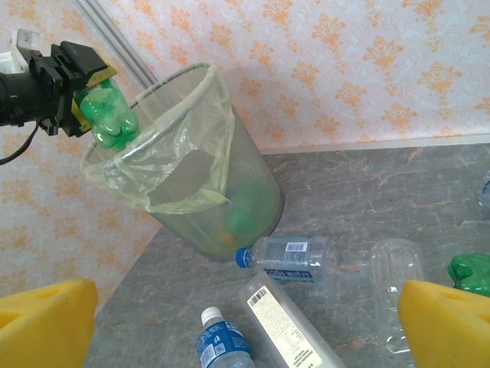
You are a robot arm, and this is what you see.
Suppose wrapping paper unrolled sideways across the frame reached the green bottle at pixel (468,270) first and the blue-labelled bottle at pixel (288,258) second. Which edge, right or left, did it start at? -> Right.
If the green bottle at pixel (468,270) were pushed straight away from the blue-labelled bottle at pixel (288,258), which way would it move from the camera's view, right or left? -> Right.
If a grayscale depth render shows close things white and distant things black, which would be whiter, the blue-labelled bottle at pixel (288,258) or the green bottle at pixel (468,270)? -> The green bottle.
